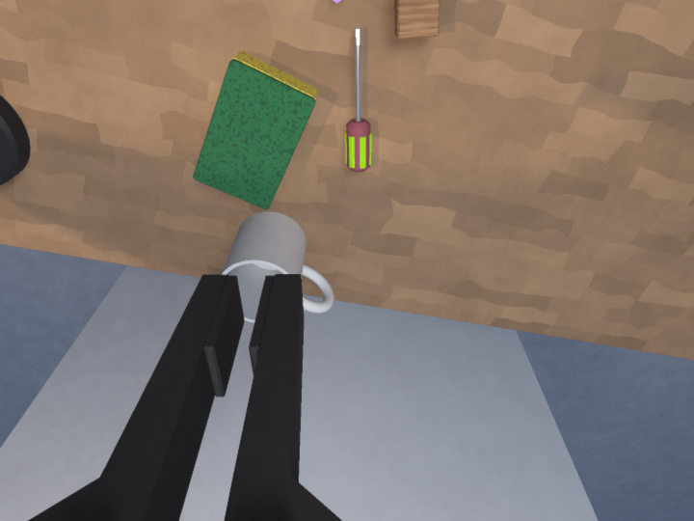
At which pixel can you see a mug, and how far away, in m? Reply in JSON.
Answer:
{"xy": [277, 251], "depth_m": 0.366}

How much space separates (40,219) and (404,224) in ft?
1.102

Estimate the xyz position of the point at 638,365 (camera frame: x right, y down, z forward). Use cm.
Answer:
(117.3, 42.1, 182.5)

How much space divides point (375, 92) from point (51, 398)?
62.5 cm

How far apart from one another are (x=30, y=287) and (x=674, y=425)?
271.5 centimetres

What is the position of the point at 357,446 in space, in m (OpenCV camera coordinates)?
(0.015, 0.281, 0.688)

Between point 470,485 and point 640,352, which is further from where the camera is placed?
point 640,352

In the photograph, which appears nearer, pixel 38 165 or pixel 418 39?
pixel 418 39

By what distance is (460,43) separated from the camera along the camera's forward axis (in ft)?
1.090

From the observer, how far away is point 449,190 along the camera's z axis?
39.9 centimetres

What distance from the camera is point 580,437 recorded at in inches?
82.74

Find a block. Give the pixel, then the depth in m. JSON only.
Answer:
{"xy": [416, 18], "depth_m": 0.298}

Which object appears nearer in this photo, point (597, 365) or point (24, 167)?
point (24, 167)

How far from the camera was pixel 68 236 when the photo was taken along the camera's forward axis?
429 mm

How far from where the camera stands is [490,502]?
659 millimetres

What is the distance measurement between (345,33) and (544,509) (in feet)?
2.275

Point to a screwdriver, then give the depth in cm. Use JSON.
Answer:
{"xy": [358, 125], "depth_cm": 34.9}

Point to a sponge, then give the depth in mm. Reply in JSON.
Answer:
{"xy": [253, 130], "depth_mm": 334}

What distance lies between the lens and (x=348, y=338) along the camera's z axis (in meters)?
0.873

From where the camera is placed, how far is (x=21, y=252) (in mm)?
1529

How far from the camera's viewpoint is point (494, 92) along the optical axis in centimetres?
35.1
